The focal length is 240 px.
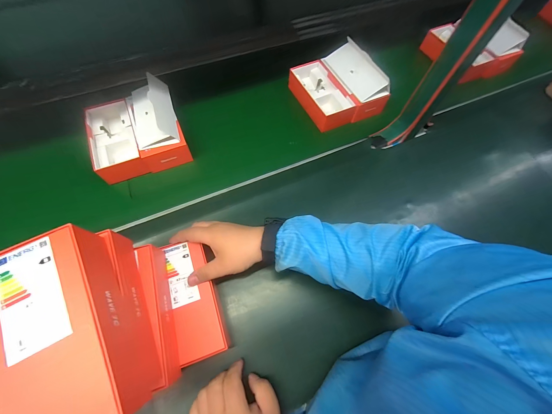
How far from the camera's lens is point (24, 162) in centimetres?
92.0

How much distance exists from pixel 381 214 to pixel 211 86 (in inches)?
42.57

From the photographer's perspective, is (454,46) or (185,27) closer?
(454,46)

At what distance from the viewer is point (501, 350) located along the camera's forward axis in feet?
0.517

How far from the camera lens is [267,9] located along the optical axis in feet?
3.751

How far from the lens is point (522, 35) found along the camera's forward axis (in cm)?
64.3

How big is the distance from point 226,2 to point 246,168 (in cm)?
95.0

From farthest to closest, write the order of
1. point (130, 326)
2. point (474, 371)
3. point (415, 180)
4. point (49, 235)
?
point (415, 180)
point (130, 326)
point (49, 235)
point (474, 371)

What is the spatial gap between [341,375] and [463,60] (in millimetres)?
519

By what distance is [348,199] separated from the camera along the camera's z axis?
540 mm

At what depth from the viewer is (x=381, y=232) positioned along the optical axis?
339 mm

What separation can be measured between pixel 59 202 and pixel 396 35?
164.9 cm

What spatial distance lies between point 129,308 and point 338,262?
0.267m

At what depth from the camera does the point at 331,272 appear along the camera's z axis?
13.85 inches

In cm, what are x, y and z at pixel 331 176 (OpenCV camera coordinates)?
(12.3, -6.8, 54.5)

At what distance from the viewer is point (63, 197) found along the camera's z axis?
38.03 inches

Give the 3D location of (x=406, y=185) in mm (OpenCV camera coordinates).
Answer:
(292, -48, 547)

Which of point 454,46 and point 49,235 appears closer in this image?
point 49,235

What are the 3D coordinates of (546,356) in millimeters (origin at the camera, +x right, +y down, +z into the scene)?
(159, 87, 143)

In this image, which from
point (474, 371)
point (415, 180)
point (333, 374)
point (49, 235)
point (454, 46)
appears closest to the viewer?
point (474, 371)

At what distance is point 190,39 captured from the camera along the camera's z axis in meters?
1.193

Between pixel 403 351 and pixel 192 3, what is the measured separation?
4.719 ft

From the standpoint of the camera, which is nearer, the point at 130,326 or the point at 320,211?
the point at 130,326
